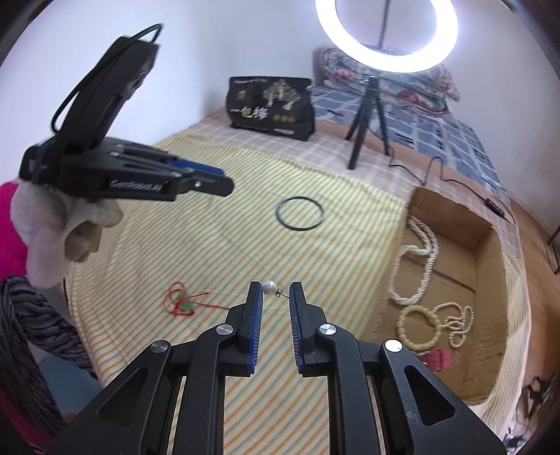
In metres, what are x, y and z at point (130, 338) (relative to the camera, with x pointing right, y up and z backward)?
(-0.178, -0.129, -0.195)

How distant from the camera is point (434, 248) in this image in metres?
0.24

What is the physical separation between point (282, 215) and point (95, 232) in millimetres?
242

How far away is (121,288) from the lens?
240 millimetres

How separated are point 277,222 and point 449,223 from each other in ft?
0.89

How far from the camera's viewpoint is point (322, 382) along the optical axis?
0.556 feet

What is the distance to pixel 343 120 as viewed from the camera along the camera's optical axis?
59.0 centimetres

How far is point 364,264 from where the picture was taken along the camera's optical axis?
0.25 meters

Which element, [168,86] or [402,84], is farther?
[402,84]

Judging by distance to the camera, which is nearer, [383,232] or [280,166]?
[383,232]

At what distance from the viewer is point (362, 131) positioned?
36.9 centimetres

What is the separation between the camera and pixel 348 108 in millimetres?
693

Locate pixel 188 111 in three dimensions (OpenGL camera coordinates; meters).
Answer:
(-0.266, 0.369, -0.542)

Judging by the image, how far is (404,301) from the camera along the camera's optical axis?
0.21 meters

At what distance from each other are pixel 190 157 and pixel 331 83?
0.96 m

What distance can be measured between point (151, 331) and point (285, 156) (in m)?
0.39

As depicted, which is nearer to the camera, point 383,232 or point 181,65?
point 383,232
